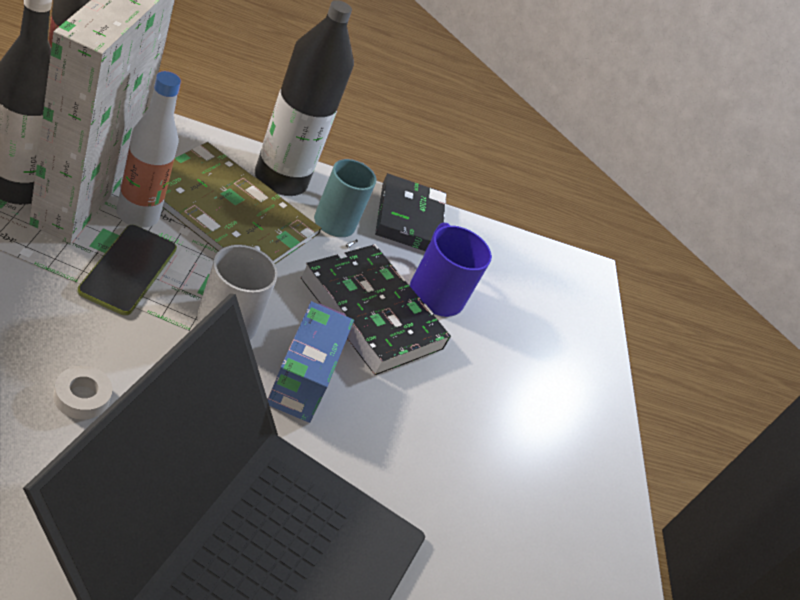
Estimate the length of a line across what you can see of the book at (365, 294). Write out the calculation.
Actual size ≈ 19.4 cm
Edges: (336, 255), (415, 359)
Size in the image = √((415 − 336)² + (359 − 255)²) = 131 px
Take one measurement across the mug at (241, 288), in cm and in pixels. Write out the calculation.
Actual size ≈ 7.9 cm
Edges: (208, 278), (269, 297)
Size in the image = √((269 − 208)² + (297 − 278)²) = 64 px
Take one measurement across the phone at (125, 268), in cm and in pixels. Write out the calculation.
Actual size ≈ 7.6 cm
Edges: (105, 253), (150, 286)
Size in the image = √((150 − 105)² + (286 − 253)²) = 56 px
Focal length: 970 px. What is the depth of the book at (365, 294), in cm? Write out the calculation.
Depth = focal length × actual size ÷ size in the image = 970 × 19.4 ÷ 131 = 143.6 cm
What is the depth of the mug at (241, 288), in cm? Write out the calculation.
Depth = focal length × actual size ÷ size in the image = 970 × 7.9 ÷ 64 = 119.7 cm
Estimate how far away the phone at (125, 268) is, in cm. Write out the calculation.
Depth = focal length × actual size ÷ size in the image = 970 × 7.6 ÷ 56 = 131.6 cm
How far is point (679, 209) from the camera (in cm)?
349.6
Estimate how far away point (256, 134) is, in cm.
308.1
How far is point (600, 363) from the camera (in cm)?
149.9
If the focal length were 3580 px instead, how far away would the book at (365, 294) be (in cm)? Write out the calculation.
Depth = focal length × actual size ÷ size in the image = 3580 × 19.4 ÷ 131 = 530.2 cm
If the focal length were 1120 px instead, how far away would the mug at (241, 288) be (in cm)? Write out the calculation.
Depth = focal length × actual size ÷ size in the image = 1120 × 7.9 ÷ 64 = 138.2 cm
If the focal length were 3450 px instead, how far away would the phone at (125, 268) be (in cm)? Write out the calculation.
Depth = focal length × actual size ÷ size in the image = 3450 × 7.6 ÷ 56 = 468.2 cm
